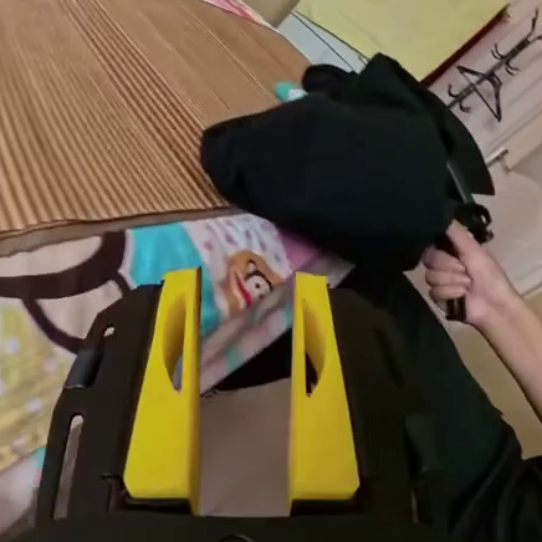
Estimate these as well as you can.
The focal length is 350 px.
closer one? the point at (30, 106) / the point at (507, 8)
[A] the point at (507, 8) [B] the point at (30, 106)
[B] the point at (30, 106)
Depth reading at the point at (189, 44)?
[A] 6 in [B] 49 in [C] 12 in [D] 25 in
[D] 25 in
Checking: how far is the point at (489, 16) from my camera right now?
[A] 281 in [B] 140 in [C] 70 in
[C] 70 in
I want to know how far the point at (19, 86) is from the point at (77, 146).
[A] 2 in [B] 4 in
[B] 4 in
How far does the camera sit from the point at (77, 146)?
[A] 10 in [B] 7 in
[A] 10 in
Tell me the distance from the viewpoint to the point at (19, 86).
[A] 10 in [B] 19 in
[A] 10 in
How much distance separates the camera from the point at (5, 57)?
[A] 10 in [B] 7 in
[A] 10 in
